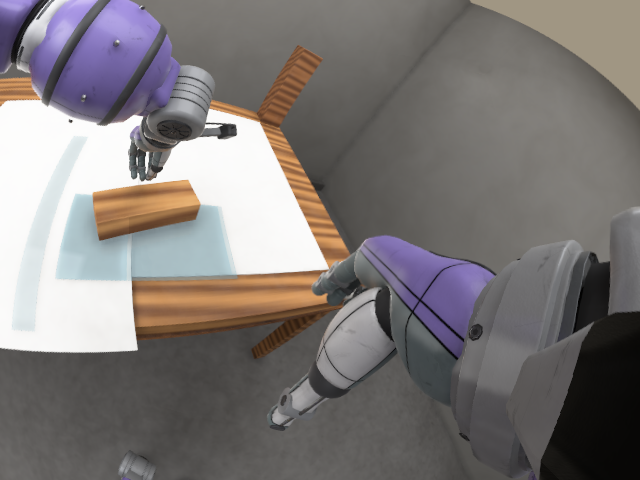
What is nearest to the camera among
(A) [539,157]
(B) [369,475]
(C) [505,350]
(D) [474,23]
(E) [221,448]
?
(C) [505,350]

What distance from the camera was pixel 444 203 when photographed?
1.570 meters

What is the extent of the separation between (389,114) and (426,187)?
2.557 ft

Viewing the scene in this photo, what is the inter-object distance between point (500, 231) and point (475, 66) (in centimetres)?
128.4

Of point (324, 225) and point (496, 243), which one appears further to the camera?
point (496, 243)

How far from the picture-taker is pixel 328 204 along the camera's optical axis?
246.0 centimetres

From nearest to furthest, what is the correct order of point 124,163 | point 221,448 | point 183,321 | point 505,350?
point 505,350 → point 183,321 → point 124,163 → point 221,448

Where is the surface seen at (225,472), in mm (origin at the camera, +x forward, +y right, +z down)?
(624, -391, 963)

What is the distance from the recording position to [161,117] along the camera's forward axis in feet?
0.595

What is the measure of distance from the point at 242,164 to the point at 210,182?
165 millimetres

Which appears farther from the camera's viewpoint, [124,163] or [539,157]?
[539,157]

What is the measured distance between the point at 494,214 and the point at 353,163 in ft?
4.457

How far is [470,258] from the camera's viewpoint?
1.417 m

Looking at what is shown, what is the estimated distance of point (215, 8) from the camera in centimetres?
85.3

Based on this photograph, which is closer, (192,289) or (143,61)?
(143,61)

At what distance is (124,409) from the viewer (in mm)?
572

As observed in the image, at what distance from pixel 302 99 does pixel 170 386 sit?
1987 mm

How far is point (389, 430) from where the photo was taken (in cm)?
115.6

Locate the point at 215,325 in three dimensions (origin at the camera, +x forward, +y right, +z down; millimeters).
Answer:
(408, -195, 160)

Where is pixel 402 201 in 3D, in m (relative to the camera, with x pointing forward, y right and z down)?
(1.835, 0.652, -0.304)

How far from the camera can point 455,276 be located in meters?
0.063

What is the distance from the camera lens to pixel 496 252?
128.0 cm

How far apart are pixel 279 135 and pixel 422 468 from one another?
221.1 centimetres
